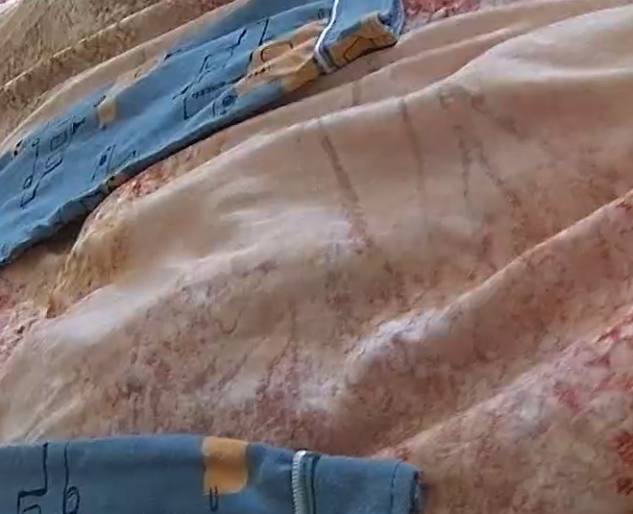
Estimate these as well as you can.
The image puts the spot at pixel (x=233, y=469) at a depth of 7.5 inches.
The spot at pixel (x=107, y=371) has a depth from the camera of 9.5 inches.
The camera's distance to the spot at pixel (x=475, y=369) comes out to 6.8 inches.
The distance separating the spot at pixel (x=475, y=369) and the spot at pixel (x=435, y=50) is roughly 6.4 inches.
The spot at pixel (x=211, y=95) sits 13.9 inches from the camera.
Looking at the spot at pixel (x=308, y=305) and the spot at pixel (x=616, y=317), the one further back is the spot at pixel (x=308, y=305).
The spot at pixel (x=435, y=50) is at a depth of 11.3 inches.
